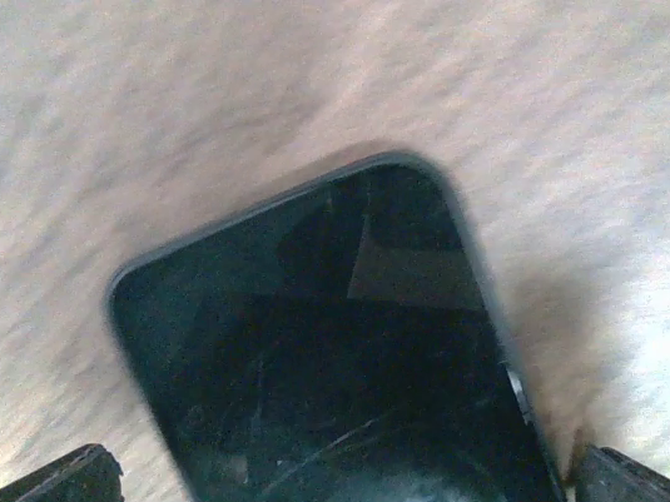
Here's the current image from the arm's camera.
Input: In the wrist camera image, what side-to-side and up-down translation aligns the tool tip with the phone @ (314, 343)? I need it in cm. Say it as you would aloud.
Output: Left: one centimetre, then up: two centimetres
